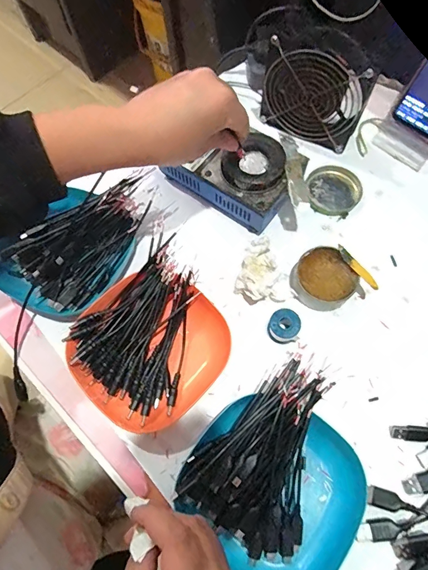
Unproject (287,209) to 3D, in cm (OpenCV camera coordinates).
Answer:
(8.7, -9.0, 44.8)

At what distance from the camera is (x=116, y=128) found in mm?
282

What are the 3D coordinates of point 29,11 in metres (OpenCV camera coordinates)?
(-0.643, -0.951, 1.312)

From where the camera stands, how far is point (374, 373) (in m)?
0.372

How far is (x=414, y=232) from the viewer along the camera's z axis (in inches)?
17.03

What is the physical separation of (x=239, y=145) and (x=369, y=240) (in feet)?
0.604

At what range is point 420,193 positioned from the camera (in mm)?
451

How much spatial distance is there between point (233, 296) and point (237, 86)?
11.76 inches

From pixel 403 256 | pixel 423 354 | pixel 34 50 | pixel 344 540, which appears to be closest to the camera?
pixel 344 540

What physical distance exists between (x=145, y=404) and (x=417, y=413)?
0.257m

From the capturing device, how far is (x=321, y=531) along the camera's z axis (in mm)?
308

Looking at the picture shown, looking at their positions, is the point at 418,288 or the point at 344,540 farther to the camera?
the point at 418,288

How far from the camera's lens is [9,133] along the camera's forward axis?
0.278 meters

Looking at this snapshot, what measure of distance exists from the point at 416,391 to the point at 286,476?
0.509 feet

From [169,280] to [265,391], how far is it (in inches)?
5.50

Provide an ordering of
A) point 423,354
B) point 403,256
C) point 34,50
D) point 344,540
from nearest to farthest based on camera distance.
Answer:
point 344,540, point 423,354, point 403,256, point 34,50

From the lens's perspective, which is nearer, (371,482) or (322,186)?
(371,482)

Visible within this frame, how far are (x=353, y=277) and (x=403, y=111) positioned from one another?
0.234 m

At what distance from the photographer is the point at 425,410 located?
36.0 centimetres

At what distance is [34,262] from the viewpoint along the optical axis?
40.2cm

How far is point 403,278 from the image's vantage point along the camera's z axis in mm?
411

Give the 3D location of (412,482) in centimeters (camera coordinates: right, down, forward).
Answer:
(17.4, 17.4, 33.1)
